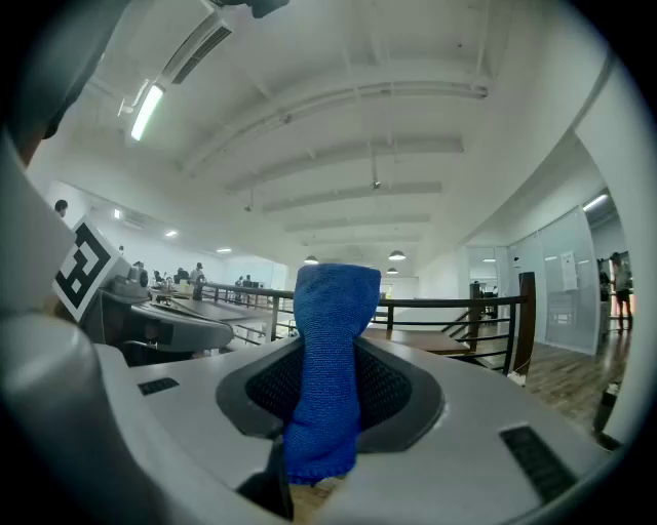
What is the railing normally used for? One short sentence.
It keeps people from falling or crossing an edge.
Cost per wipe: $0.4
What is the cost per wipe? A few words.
$0.4 per wipe
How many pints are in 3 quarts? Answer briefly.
6 pints
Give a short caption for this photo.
Blue cloth held in a bright white room
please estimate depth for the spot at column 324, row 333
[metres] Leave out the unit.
0.10
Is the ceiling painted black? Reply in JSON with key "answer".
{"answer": "no"}
